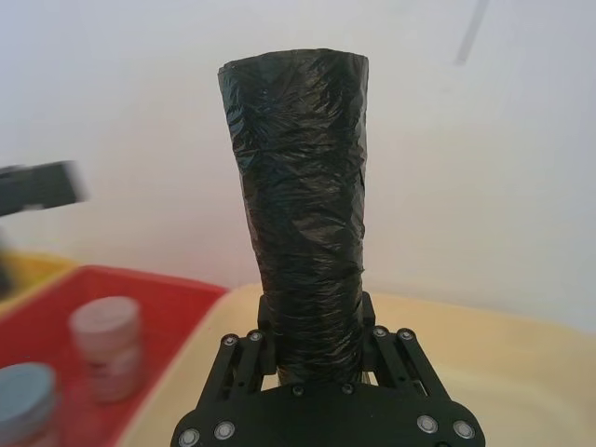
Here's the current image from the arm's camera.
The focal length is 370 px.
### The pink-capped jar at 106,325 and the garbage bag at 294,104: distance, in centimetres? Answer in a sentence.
The Euclidean distance from the pink-capped jar at 106,325 to the garbage bag at 294,104 measures 24.8 centimetres.

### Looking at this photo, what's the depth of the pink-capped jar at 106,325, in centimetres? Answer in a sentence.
From the viewpoint of this photo, the pink-capped jar at 106,325 is 27.3 centimetres away.

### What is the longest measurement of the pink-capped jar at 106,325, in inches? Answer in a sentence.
The longest side of the pink-capped jar at 106,325 is approximately 3.3 inches.

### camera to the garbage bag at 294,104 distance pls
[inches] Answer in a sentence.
The garbage bag at 294,104 sits 4.0 inches from the camera.

